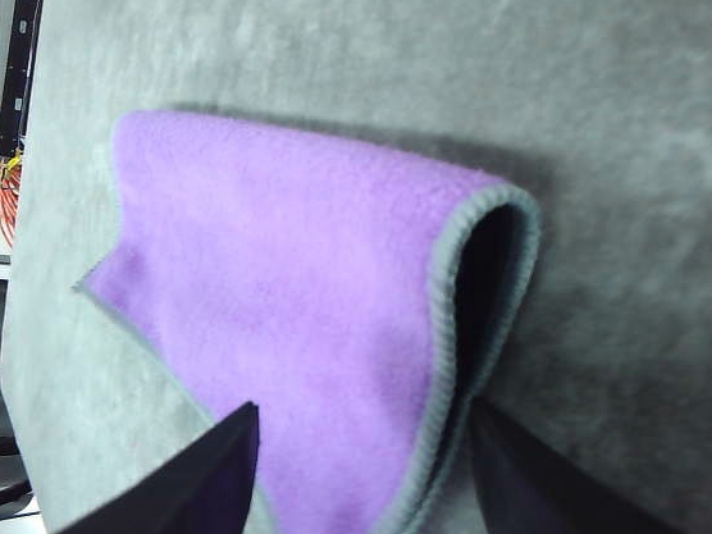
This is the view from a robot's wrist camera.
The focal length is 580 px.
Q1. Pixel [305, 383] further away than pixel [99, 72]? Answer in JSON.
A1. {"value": false}

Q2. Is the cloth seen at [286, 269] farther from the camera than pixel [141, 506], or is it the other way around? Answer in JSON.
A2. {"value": "cloth seen at [286, 269]"}

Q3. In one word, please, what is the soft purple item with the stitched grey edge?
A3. Cloth

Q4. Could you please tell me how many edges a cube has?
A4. A cube has twelve edges.

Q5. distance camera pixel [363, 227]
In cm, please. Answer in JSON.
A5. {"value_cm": 14.2}

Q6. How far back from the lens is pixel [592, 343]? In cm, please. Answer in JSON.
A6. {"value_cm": 11.0}

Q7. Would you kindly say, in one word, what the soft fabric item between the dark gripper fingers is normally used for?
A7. Cleaning

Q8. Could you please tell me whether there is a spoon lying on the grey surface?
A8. No, there is no spoon on the grey surface.

